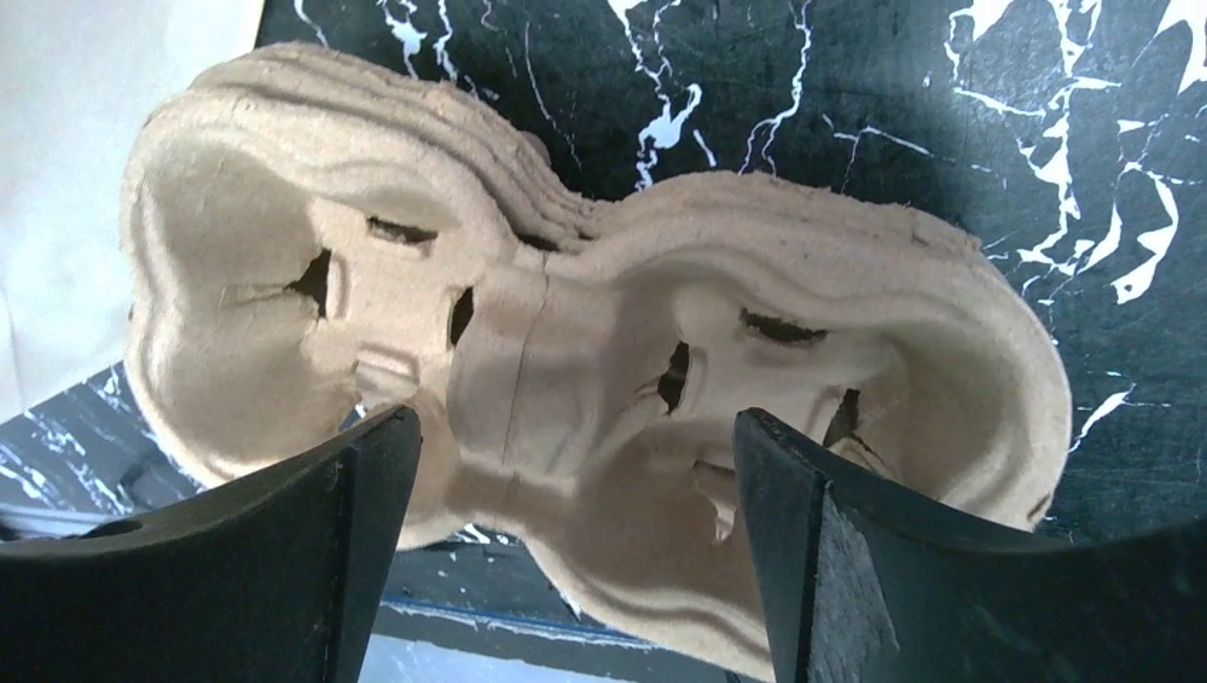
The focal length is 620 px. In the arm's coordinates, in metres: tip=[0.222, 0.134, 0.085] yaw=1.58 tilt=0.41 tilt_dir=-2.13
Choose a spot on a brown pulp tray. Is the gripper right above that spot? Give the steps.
Brown pulp tray: at (570, 357)
Where the gripper would land: (572, 420)
Offset right in the image ≈ 0.001 m
Offset up in the image ≈ 0.021 m
Image right, in the arm's axes = (cos(yaw), sin(yaw)) = (cos(1.58), sin(1.58)) = (-0.009, 1.000)
Image up, in the arm's axes = (-sin(yaw), cos(yaw)) = (-1.000, -0.009)
Move = offset right × image right + offset up × image up = 0.001 × (-0.009, 1.000) + 0.021 × (-1.000, -0.009) = (-0.021, 0.001) m
Goal = tip + move = (0.222, 0.134) + (-0.021, 0.001) = (0.201, 0.135) m
Length of the move = √((-0.021)² + 0.001²) = 0.021 m
Lined up (within 0.02 m)? 0.021 ≥ 0.02, so no
